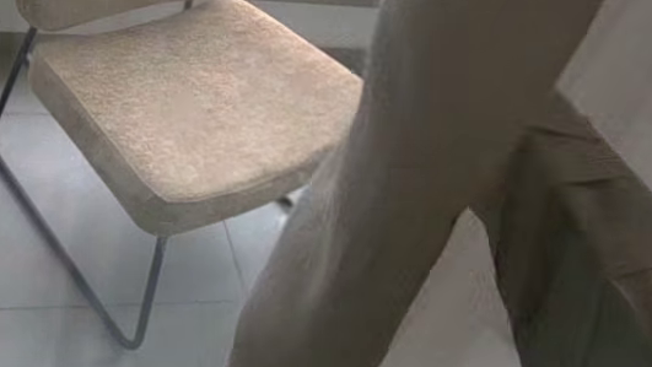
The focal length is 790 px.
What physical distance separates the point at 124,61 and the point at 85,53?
0.259 ft

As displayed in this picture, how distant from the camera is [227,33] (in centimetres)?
167.0

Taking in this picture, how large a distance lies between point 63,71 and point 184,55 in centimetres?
26.5

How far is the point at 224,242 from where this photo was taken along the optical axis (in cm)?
173.8

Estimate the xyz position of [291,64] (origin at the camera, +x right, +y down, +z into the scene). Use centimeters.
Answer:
(-7.3, -24.2, 164.2)

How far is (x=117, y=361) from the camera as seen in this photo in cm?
147.3

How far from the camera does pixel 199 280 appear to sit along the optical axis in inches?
65.36

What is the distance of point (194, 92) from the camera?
4.919ft

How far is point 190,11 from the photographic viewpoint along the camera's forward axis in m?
1.691

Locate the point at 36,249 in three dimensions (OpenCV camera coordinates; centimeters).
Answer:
(-58.6, 14.2, 156.0)

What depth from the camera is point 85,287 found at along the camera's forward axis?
5.077 feet

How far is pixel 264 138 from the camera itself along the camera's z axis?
1465mm

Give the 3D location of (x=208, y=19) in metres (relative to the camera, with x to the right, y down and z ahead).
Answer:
(-0.254, -0.353, 1.691)

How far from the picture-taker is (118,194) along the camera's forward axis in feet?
4.284
